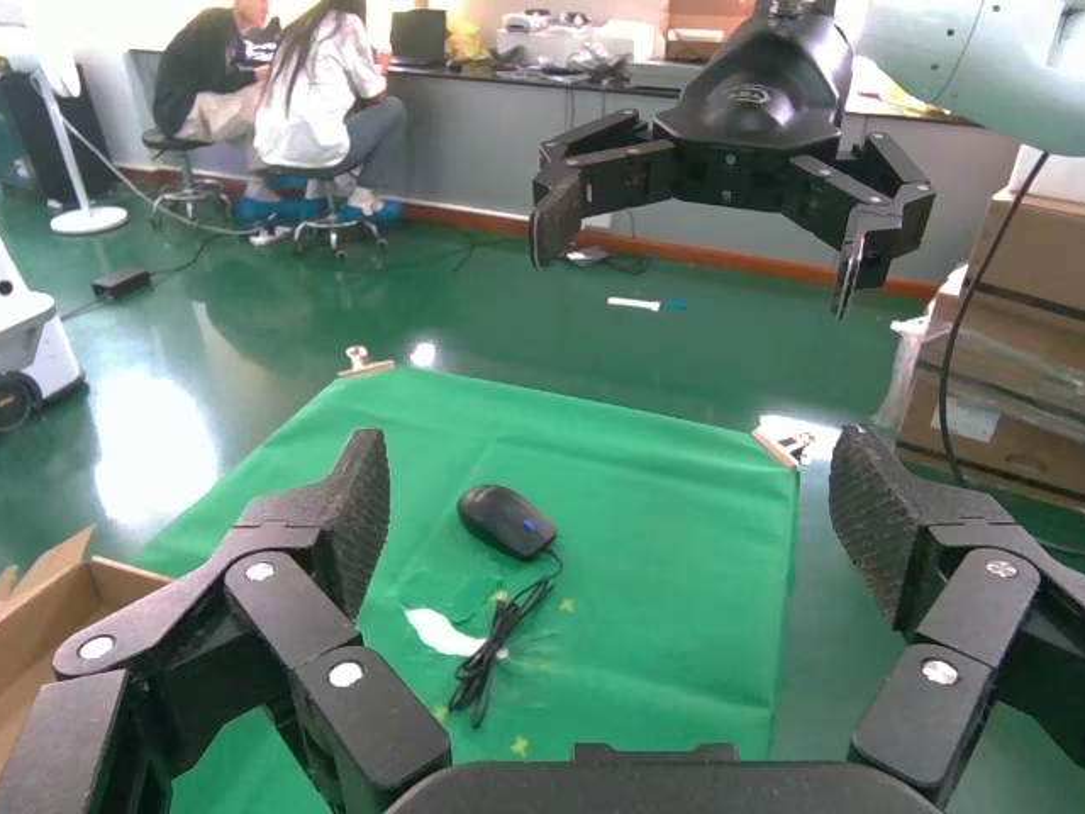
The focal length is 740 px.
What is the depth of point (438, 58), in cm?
275.8
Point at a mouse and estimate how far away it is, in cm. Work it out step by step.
Position in the image: (512, 526)
Endpoints: (465, 493), (545, 547)
Size in the image = √((545 − 465)² + (547 − 493)²) = 97 px
Actual size ≈ 9.4 cm
Distance = focal length × actual size / size in the image = 740 × 9.4 / 97 = 71.7 cm
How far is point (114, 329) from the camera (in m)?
2.59
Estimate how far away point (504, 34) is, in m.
2.63
